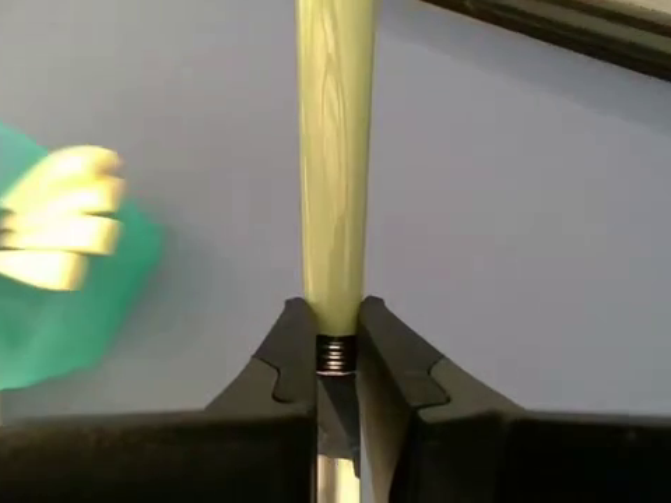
Let me know the depth of the surface at [133, 271]. Tell me briefly.
Answer:
27.1 cm or so.
Let me know the depth of the surface at [593, 196]. Tell me briefly.
Answer:
23.7 cm or so.
Let me know the depth of the surface at [343, 119]. Tell me briefly.
Answer:
9.6 cm or so.
Let me know the depth of the surface at [319, 245]. Tell me briefly.
Answer:
9.9 cm or so.
Let me know the depth of the surface at [519, 27]. Tell me briefly.
Answer:
26.6 cm or so.
Let me know the depth of the surface at [102, 358]. Tell me briefly.
Answer:
27.7 cm or so.
How far is the surface at [519, 27] to the surface at [319, 245]? Tell me briefly.
Answer:
Around 23.5 cm, point to point.
How far apart are the surface at [343, 119] and the surface at [133, 271] in real space, point to point? Answer in a sentence.
Answer:
That's roughly 22.0 cm.
